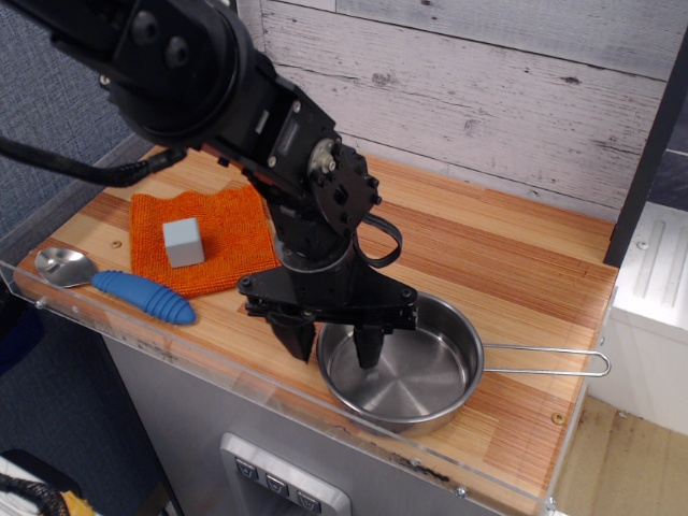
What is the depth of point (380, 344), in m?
0.37
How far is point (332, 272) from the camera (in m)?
0.33
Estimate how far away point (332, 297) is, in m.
0.34
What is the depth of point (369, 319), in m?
0.36
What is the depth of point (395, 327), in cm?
37.1
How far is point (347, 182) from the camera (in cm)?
28.7
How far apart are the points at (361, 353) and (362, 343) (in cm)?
1.3
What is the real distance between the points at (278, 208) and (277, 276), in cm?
8.0
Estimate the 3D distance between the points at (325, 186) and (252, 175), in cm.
4.2
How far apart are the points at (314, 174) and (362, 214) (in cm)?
5.8
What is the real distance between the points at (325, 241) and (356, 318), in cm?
7.7
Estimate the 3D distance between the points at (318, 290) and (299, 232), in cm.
4.9
